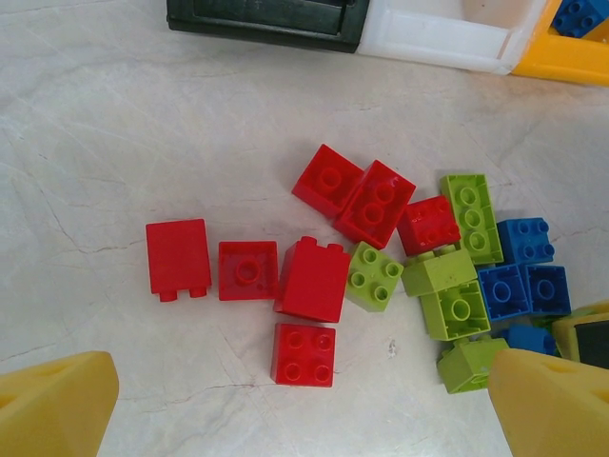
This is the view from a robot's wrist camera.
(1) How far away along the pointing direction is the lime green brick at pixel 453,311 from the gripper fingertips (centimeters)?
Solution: 11.3 centimeters
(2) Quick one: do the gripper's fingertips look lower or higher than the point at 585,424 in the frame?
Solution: higher
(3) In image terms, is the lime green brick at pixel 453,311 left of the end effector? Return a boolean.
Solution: false
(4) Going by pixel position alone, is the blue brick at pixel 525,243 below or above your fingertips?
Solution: above
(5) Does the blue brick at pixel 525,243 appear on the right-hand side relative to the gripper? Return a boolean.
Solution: true
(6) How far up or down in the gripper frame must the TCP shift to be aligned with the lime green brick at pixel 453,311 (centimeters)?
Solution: down: 7.1 centimeters
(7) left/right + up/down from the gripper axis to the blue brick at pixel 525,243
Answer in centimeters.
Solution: right: 15.3 centimeters, down: 4.6 centimeters
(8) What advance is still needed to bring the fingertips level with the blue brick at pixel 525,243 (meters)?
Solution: 0.153 meters
